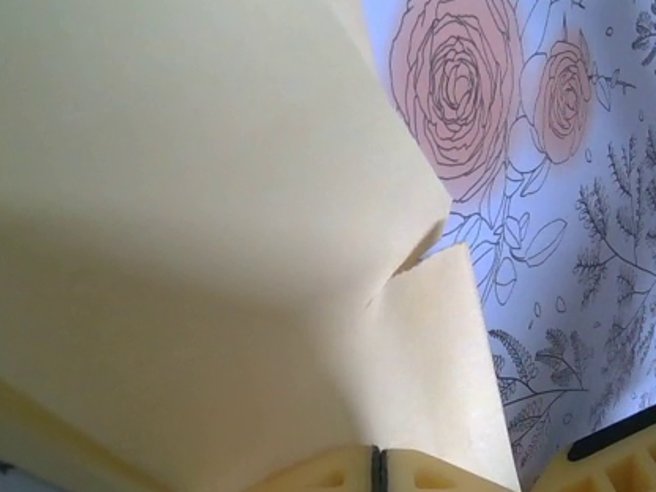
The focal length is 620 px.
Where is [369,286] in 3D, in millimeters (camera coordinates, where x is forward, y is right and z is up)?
(86, 6, -6)

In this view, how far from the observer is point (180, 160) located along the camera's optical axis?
0.063 meters

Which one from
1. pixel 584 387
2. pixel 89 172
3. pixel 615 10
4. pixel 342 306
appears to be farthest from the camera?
pixel 584 387

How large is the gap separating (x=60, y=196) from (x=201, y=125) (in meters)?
0.016

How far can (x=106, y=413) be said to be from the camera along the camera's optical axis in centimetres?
6.2

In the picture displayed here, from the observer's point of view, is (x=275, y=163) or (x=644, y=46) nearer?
(x=275, y=163)

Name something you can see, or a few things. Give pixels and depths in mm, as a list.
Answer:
- sheet (125, 160): 59 mm

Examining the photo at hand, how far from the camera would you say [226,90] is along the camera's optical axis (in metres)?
0.066

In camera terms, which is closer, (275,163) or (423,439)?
(275,163)

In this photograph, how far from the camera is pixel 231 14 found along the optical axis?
66 mm

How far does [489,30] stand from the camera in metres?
0.106

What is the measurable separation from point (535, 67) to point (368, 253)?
6.3cm

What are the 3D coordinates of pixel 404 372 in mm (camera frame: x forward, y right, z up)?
(96, 12, -20)

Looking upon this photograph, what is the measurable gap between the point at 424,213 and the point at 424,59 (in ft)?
0.078

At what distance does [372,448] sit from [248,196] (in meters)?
0.043

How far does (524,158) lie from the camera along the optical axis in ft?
0.399

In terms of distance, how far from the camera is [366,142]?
83 mm

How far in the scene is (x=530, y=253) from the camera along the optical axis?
0.429ft
